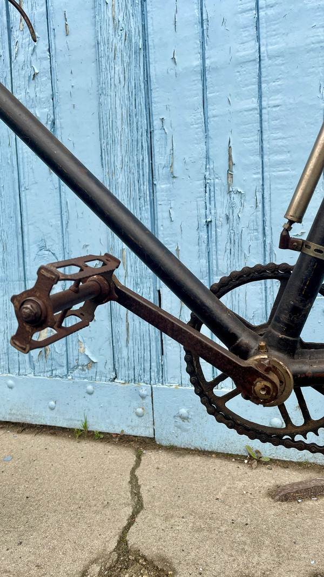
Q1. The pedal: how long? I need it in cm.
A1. 10.6

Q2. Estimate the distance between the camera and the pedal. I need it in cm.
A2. 42.0

